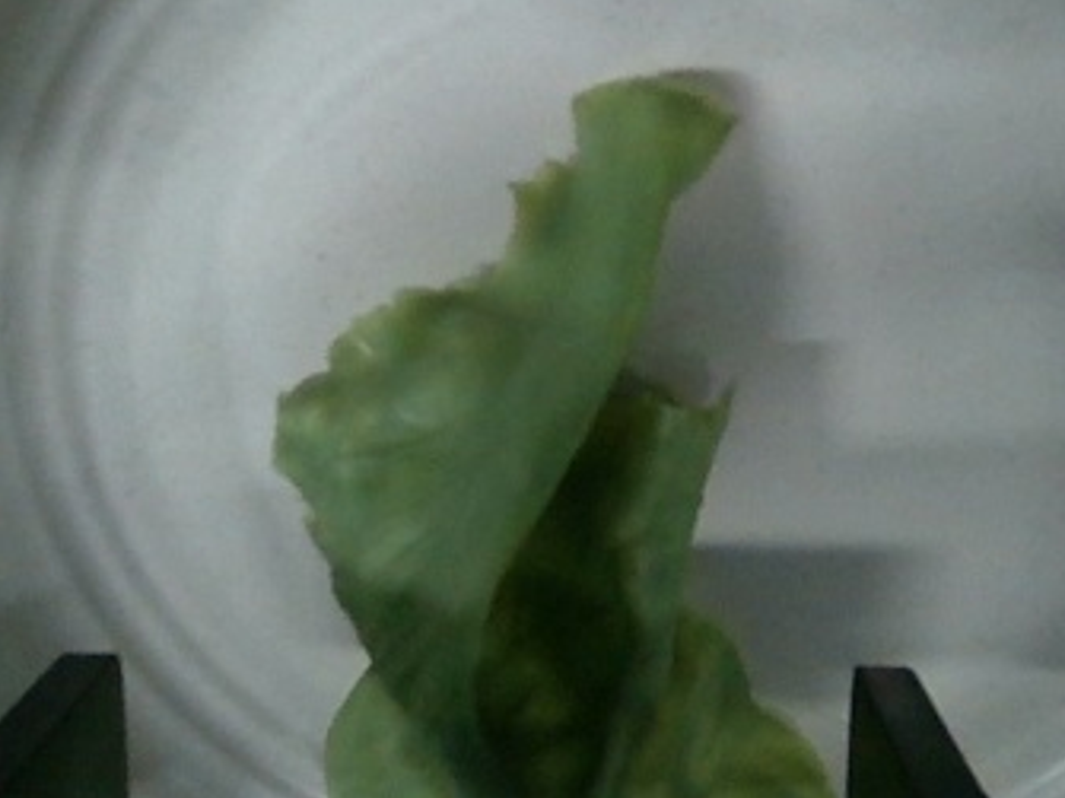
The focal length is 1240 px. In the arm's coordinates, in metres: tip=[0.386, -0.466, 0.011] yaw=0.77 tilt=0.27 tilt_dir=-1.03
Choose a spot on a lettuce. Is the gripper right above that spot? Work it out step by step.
Lettuce: pixel (542, 675)
Where the gripper would land: (489, 724)
Offset right in the image ≈ 0.009 m
Offset up in the image ≈ 0.022 m
Image right, in the arm's axes = (cos(yaw), sin(yaw)) = (cos(0.77), sin(0.77)) = (0.718, 0.696)
Image up, in the arm's axes = (-sin(yaw), cos(yaw)) = (-0.696, 0.718)
Move = offset right × image right + offset up × image up = 0.009 × (0.718, 0.696) + 0.022 × (-0.696, 0.718) = (-0.009, 0.022) m
Goal = tip + move = (0.386, -0.466) + (-0.009, 0.022) = (0.377, -0.444) m
Distance to move = √((-0.009)² + 0.022²) = 0.024 m
Lined up (within 0.02 m)? 0.024 ≥ 0.02, so no
